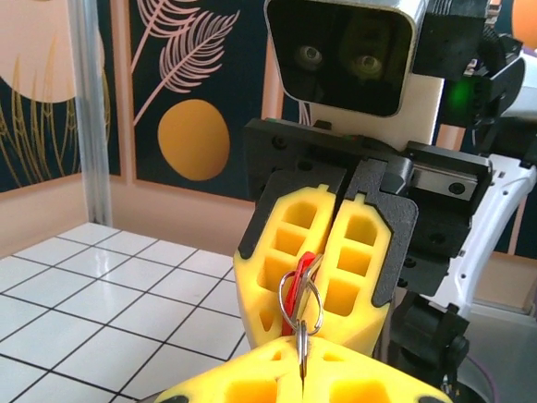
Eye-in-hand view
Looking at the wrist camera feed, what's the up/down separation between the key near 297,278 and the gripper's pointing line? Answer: Up: 0.9 centimeters
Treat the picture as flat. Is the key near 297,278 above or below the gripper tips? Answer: Above
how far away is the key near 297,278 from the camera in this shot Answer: 11.0 centimeters
